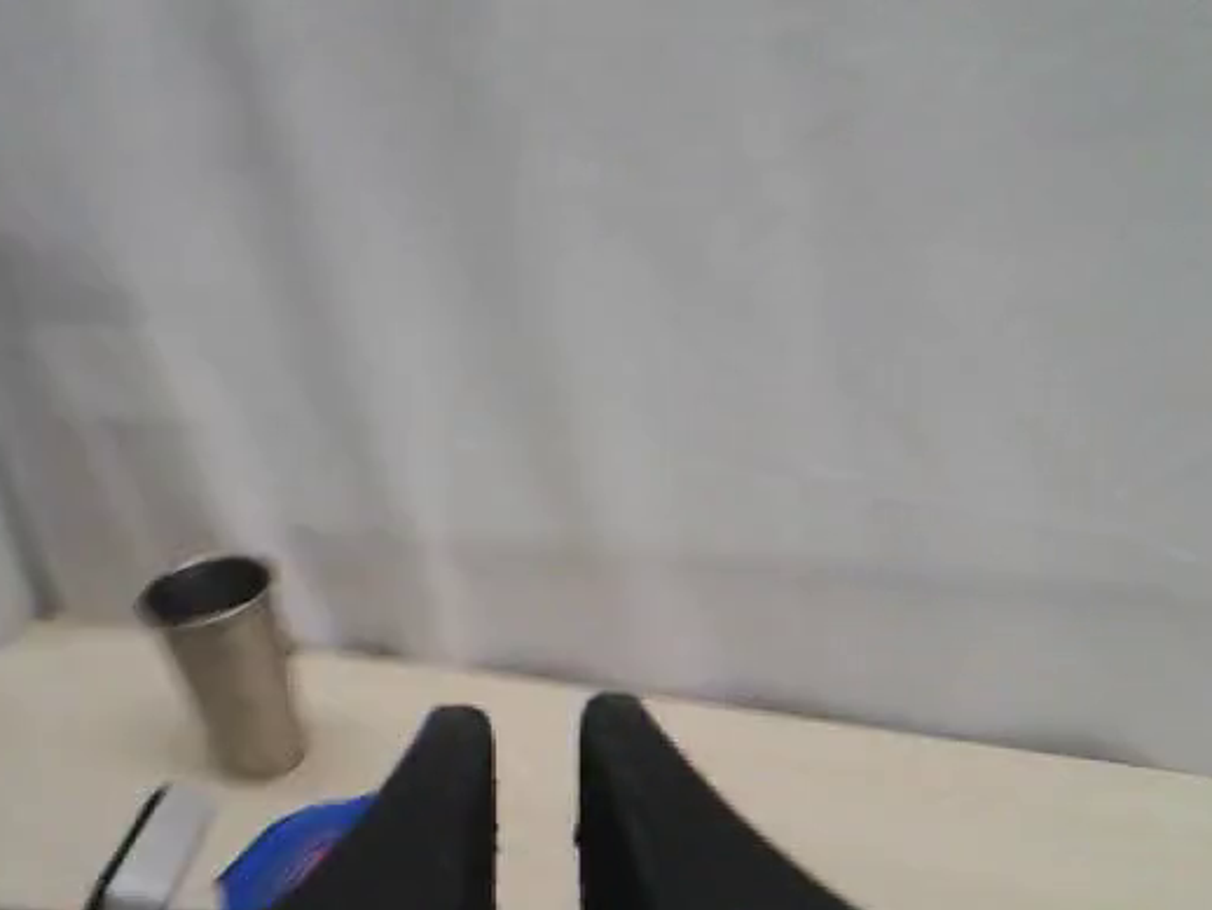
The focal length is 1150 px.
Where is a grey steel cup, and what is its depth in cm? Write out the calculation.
Location: (214, 614)
Edges: (190, 562), (291, 765)
Apparent size = sqrt((291 - 190)**2 + (765 - 562)**2) = 227 px
True size ~ 15.6 cm
Depth = focal length * true size / apparent size = 1150 * 15.6 / 227 = 79.0 cm
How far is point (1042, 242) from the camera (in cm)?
57.5
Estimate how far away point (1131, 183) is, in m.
0.55
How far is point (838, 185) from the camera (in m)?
0.60
